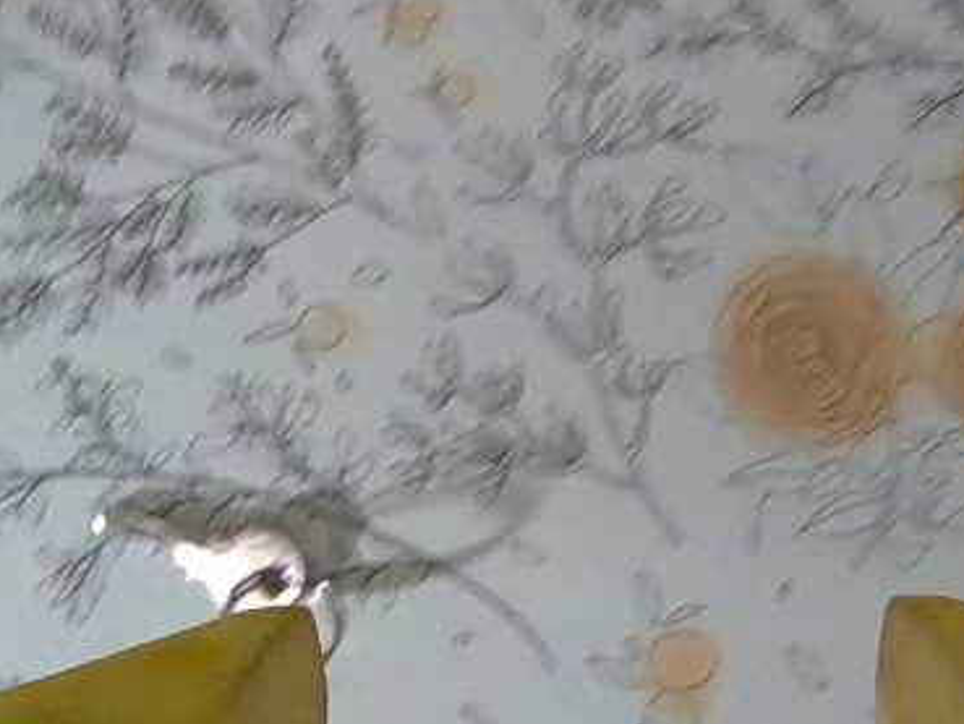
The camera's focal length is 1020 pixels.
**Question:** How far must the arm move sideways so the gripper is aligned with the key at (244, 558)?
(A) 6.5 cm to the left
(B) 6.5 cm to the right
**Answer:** A

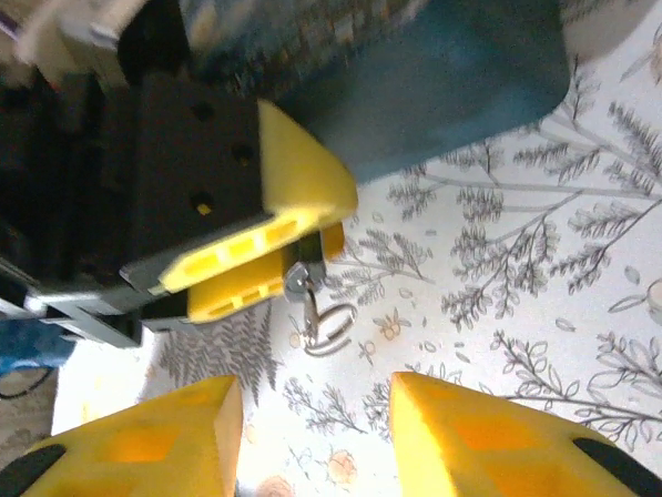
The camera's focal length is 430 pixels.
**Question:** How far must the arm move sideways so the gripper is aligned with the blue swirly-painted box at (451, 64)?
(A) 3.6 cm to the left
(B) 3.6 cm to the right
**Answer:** B

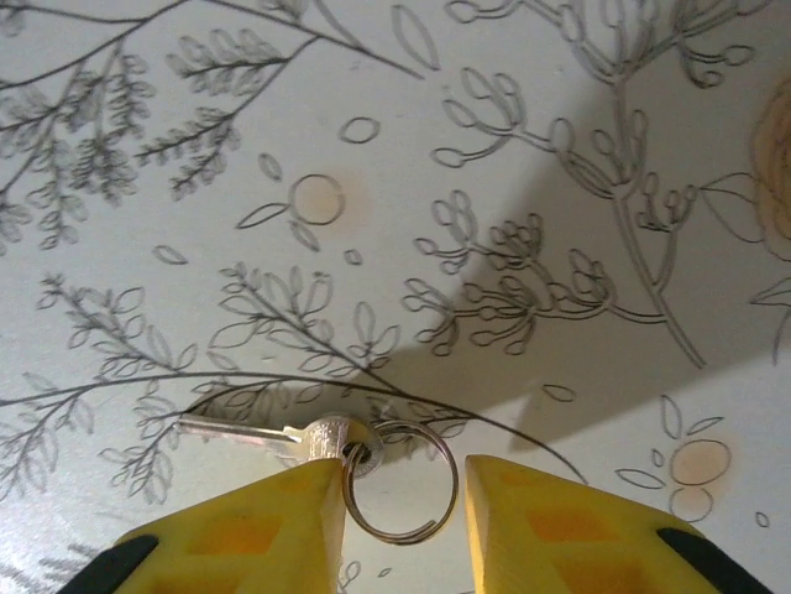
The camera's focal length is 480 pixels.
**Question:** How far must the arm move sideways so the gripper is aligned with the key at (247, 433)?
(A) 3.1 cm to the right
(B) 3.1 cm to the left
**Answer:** B

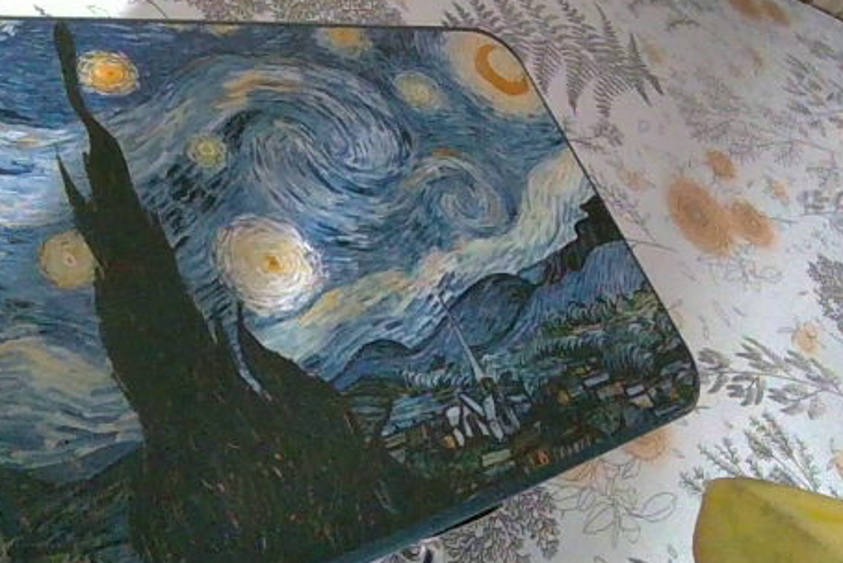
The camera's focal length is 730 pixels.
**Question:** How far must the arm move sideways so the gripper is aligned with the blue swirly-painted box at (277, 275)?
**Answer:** 1.1 cm to the left.

